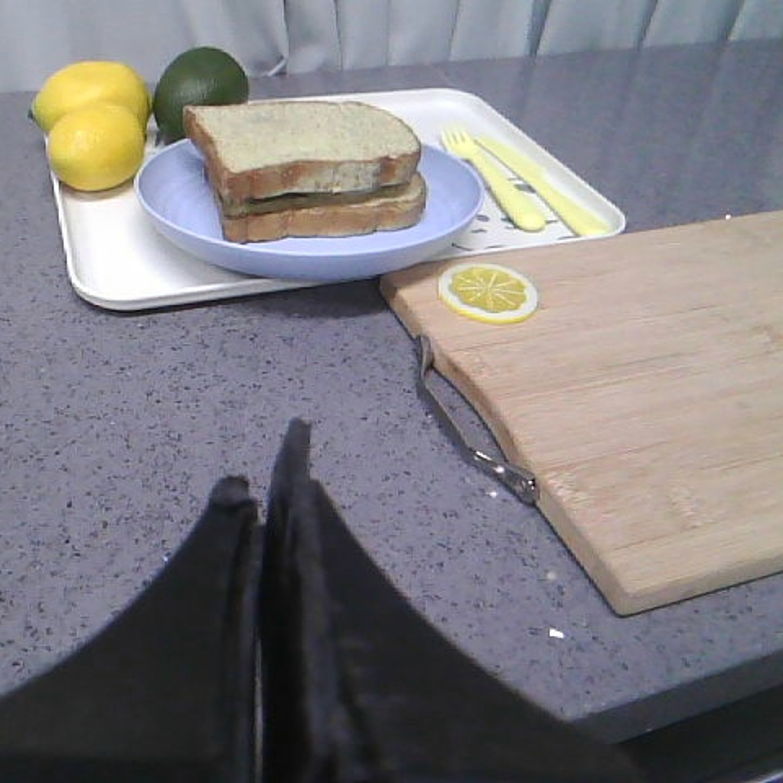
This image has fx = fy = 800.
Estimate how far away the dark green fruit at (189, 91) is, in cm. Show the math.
Physical size ≈ 7.6 cm
Edge pixels: (153, 113), (237, 63)
Apparent size = √((237 - 153)² + (113 - 63)²) = 98 px
Depth = focal length × physical size / apparent size = 800 × 7.6 / 98 = 62.0 cm
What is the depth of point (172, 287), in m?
0.484
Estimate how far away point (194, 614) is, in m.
0.081
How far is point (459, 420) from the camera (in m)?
0.402
